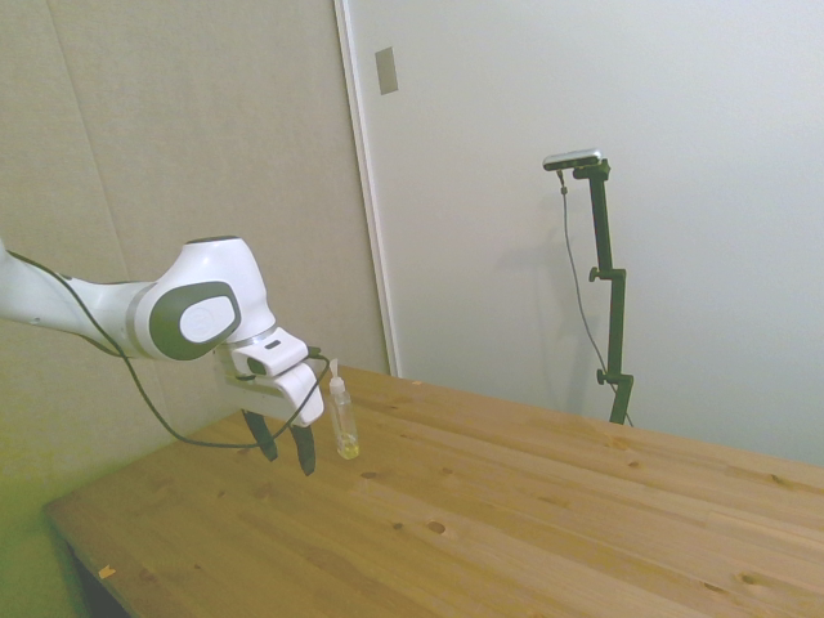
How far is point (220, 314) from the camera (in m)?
0.59
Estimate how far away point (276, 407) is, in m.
0.69
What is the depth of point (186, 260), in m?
0.61
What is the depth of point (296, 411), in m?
0.66
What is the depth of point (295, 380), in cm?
64.6
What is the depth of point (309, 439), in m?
0.72
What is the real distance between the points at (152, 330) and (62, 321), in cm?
10.8
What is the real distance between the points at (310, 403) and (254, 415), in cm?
14.6
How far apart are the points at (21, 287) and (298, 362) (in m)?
0.30
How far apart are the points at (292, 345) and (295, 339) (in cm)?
1.7
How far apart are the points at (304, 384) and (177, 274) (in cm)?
20.2
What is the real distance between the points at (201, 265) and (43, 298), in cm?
16.2
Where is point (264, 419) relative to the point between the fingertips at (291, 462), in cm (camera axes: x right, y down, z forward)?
-4.3, -6.4, 0.8
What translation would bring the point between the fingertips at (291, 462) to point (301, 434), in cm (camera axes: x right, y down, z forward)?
2.8, -5.7, -6.0
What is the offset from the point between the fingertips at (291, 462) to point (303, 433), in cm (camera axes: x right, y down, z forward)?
3.0, -5.9, -5.9
